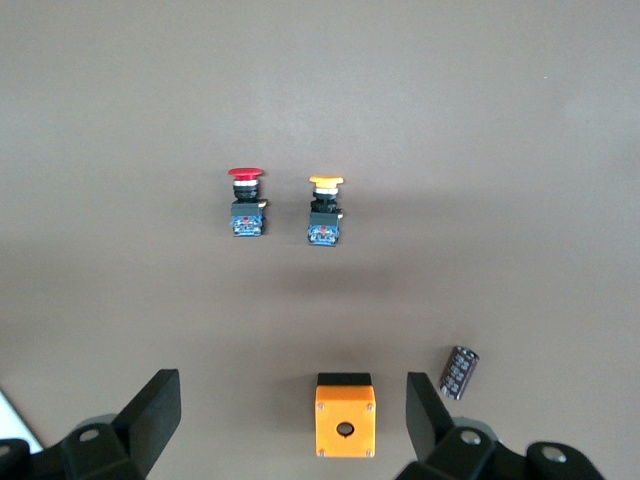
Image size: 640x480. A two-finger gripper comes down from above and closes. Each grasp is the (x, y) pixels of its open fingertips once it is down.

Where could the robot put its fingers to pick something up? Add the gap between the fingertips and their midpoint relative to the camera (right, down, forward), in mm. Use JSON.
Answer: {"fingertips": [[437, 346], [475, 386]], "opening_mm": 79, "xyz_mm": [176, 164, 504]}

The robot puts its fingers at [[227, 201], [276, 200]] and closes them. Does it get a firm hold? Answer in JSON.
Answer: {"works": true}

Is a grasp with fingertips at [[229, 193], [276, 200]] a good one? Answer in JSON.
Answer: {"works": true}

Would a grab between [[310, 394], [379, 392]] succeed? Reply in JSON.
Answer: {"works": true}

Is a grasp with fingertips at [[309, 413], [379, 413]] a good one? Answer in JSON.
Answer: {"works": true}

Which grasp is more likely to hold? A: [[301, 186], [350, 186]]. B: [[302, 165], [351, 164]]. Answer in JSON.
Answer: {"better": "A", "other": "slips"}

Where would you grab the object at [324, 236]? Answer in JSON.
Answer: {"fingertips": [[302, 209], [350, 210]]}

